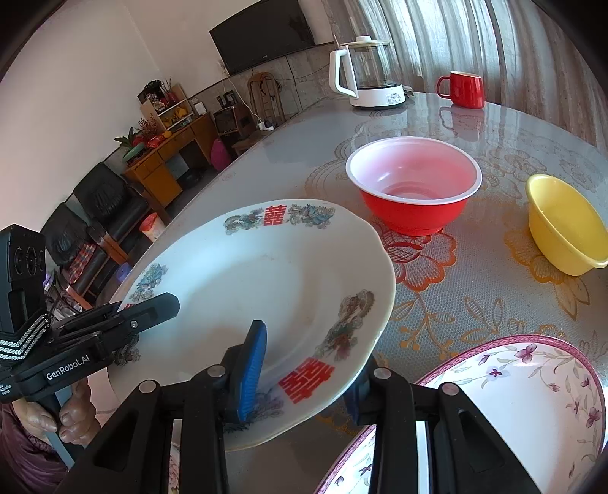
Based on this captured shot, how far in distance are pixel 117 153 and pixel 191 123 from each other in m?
0.957

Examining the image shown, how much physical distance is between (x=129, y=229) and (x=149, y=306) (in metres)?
2.393

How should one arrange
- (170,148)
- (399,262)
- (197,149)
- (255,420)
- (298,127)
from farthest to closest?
1. (197,149)
2. (170,148)
3. (298,127)
4. (399,262)
5. (255,420)

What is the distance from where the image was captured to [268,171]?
33.4 cm

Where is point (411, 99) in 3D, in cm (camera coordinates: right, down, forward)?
(27.8, -40.9, 41.7)

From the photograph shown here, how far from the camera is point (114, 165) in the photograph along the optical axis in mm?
1861

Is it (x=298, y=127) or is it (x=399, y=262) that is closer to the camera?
(x=399, y=262)

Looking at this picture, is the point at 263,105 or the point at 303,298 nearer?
the point at 303,298

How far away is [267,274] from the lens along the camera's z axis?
0.173 meters

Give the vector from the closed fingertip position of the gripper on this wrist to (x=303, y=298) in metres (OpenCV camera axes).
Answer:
(0.002, -0.016, 0.018)

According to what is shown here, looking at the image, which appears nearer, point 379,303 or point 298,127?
point 379,303

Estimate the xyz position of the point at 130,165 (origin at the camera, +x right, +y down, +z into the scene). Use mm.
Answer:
(-1842, -1099, 1888)

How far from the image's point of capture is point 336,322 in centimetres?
11.5

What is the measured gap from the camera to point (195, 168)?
2671mm

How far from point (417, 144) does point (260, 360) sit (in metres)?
0.224

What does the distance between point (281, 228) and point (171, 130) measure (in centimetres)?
293.0

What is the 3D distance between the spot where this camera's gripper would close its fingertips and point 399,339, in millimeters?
65

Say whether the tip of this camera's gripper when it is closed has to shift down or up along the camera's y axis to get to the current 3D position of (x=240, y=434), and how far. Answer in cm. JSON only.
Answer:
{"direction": "down", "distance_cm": 2.7}

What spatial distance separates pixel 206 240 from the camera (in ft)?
0.655

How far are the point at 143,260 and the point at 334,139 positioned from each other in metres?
0.363

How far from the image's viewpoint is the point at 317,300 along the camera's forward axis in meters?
0.140

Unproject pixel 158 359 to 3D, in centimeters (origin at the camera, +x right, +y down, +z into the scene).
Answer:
(-10.1, 6.8, 13.7)

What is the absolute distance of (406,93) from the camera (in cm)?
42.7

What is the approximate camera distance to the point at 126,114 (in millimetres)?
1770

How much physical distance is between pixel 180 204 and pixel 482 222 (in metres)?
2.636

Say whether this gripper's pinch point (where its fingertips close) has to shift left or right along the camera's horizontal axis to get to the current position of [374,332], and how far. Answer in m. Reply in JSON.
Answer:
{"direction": "right", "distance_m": 0.028}

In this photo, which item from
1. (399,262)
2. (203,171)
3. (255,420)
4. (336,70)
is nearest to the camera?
(255,420)
